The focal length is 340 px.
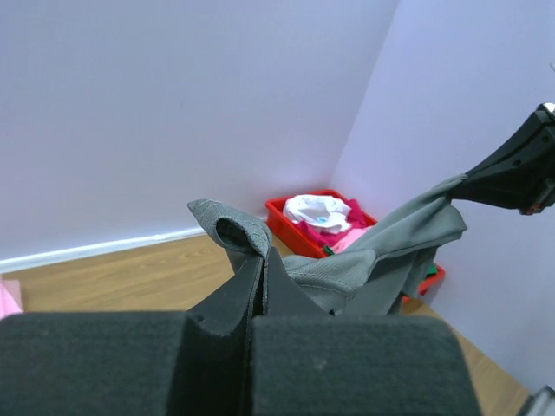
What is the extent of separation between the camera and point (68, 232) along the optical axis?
27.50 inches

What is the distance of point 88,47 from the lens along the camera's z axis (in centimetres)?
54.2

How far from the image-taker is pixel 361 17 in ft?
2.707

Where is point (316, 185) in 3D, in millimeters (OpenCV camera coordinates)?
(117, -87, 1093)

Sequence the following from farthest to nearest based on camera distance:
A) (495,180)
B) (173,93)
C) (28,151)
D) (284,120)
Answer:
(284,120) → (173,93) → (28,151) → (495,180)

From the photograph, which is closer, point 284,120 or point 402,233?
point 402,233

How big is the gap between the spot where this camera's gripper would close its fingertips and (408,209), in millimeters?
268

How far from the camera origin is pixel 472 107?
2.561 feet

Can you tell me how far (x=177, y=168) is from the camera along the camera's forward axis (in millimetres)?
763

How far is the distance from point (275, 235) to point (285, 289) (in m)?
0.862

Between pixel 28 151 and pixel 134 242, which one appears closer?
pixel 28 151

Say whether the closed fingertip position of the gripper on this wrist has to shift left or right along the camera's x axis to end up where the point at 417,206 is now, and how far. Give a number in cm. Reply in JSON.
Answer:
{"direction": "right", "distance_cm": 15.9}

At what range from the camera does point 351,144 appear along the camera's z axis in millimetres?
1051

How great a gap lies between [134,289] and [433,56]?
0.869 metres

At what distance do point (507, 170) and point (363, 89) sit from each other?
0.691 m

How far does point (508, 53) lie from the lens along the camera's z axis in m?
0.711

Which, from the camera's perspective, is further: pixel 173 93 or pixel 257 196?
pixel 257 196

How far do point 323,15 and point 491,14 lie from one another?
36.1cm

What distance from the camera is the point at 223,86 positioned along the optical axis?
71.7 centimetres

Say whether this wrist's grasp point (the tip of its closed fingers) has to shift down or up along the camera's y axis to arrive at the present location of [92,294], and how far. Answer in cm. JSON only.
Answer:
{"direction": "down", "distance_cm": 13.6}

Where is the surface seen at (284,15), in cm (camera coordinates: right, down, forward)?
(0.9, -41.4, 70.8)

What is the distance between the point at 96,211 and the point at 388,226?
24.02 inches

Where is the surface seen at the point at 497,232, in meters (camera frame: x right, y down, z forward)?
(0.506, 0.048, 0.782)

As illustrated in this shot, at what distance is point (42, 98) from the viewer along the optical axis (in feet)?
1.786

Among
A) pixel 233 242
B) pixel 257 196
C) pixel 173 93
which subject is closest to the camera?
pixel 233 242

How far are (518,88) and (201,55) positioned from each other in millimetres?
660

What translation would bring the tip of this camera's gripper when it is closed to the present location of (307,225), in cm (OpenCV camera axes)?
(7.5, 1.5, 70.2)
